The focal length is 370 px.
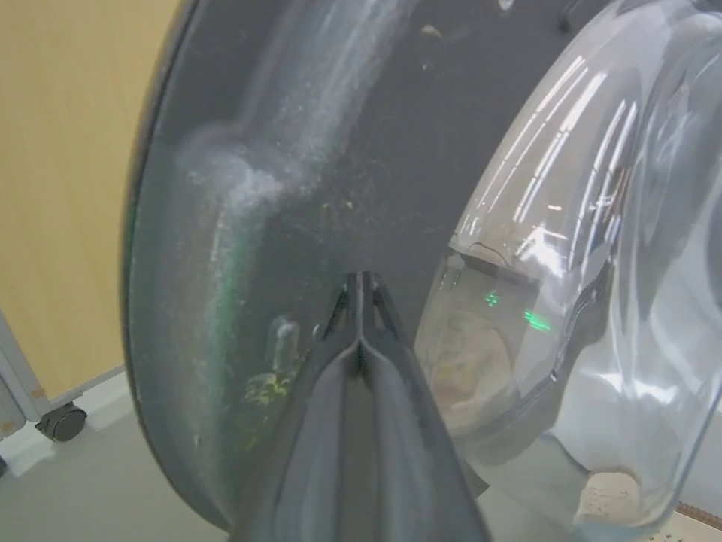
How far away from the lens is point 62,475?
0.61 m

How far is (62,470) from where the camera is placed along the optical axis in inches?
24.17

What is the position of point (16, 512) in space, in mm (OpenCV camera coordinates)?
(-538, 378, 548)

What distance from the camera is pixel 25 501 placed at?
1.854 ft

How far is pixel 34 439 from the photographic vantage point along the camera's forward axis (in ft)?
2.15

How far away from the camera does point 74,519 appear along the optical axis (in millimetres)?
542

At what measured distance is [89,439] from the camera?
0.66 m

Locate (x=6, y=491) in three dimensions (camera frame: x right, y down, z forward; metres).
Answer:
(-0.587, 0.365, 0.580)

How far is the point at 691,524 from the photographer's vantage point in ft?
1.35

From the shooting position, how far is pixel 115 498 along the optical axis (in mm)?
572

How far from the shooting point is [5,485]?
0.59m

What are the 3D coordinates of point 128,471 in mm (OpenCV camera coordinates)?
(-394, 340, 615)
